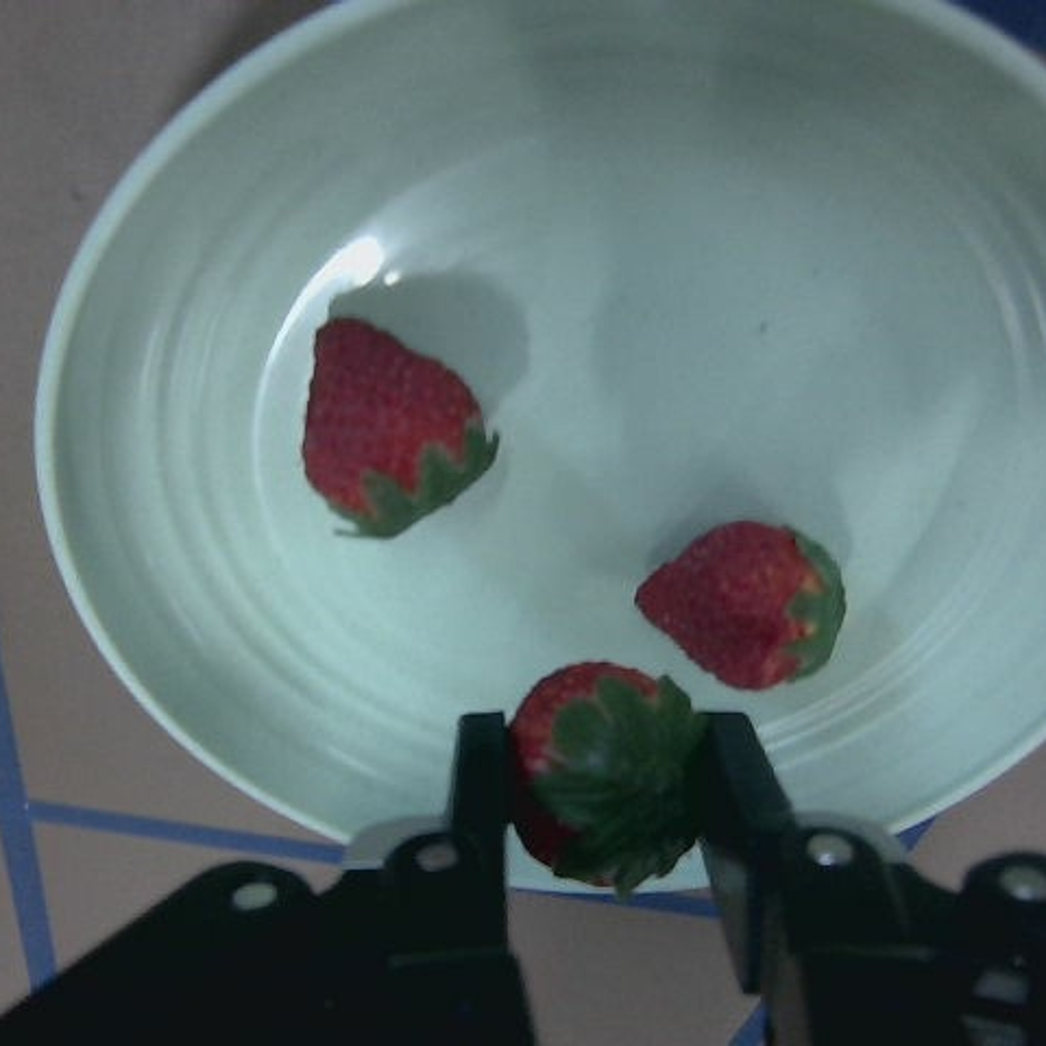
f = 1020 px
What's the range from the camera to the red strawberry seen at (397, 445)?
16.0 cm from the camera.
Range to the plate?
That's 16.4 cm.
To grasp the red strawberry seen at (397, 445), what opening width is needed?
roughly 3.2 cm
